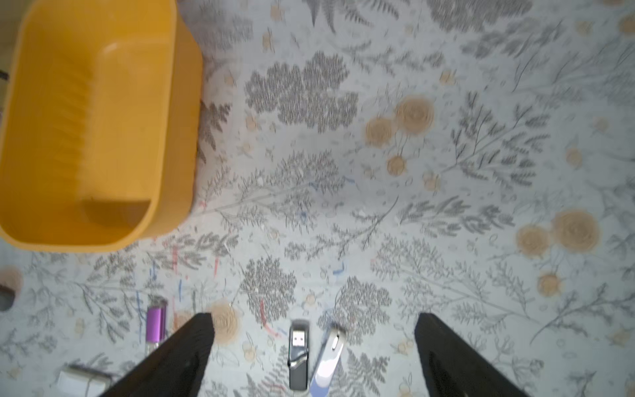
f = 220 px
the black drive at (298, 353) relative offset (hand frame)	left 2cm, then down 13cm, then forward 7cm
